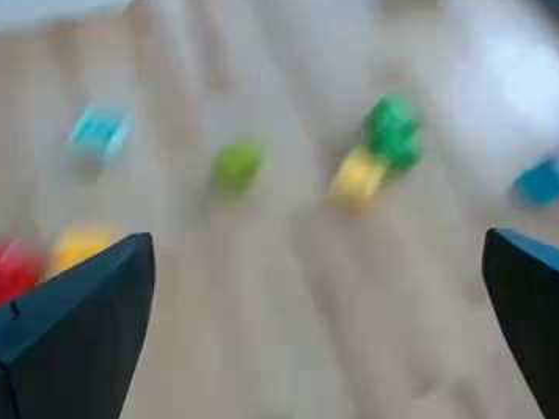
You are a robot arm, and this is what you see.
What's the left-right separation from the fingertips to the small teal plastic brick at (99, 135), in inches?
From here, 6.0 in left.
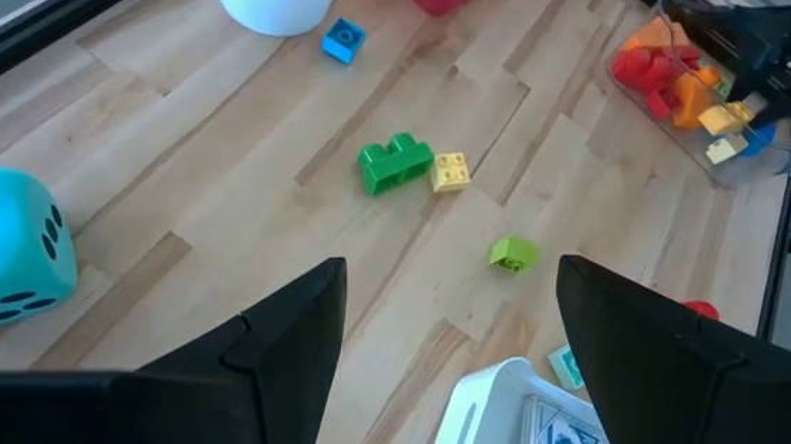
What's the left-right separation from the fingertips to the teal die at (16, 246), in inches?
From here, 9.4 in left.
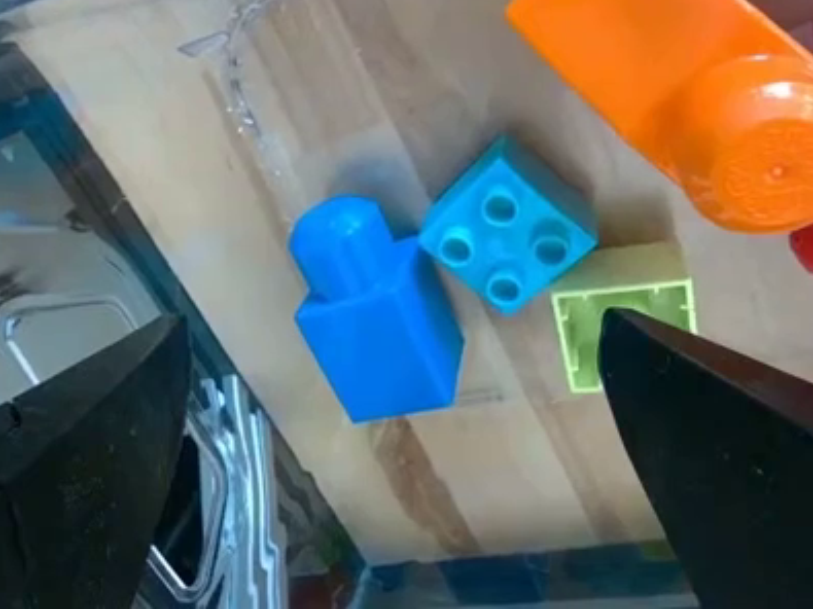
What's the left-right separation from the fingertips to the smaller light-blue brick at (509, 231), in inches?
From here, 1.1 in right.
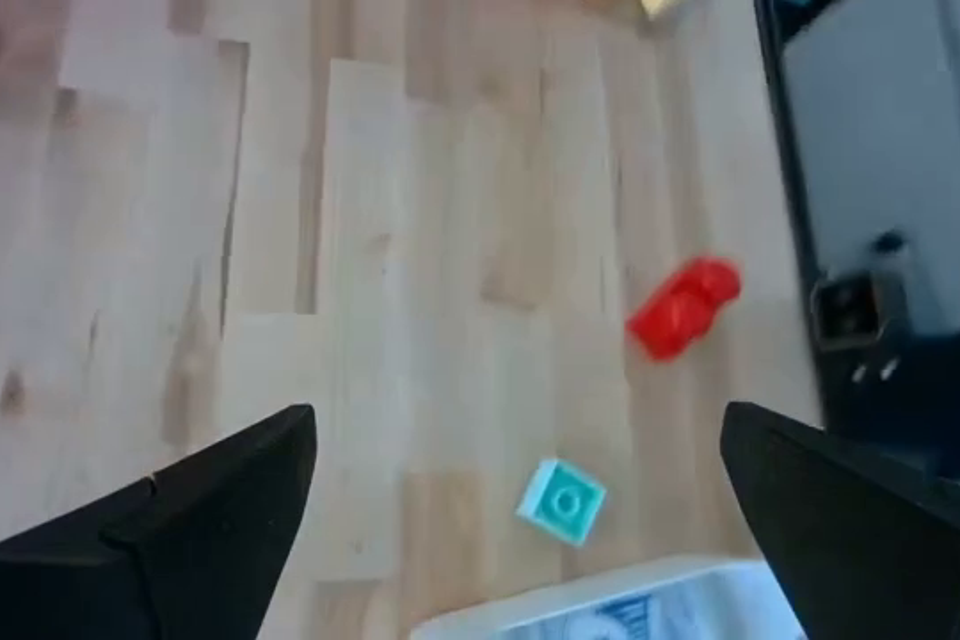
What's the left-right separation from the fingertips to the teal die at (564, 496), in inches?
From here, 1.4 in right.
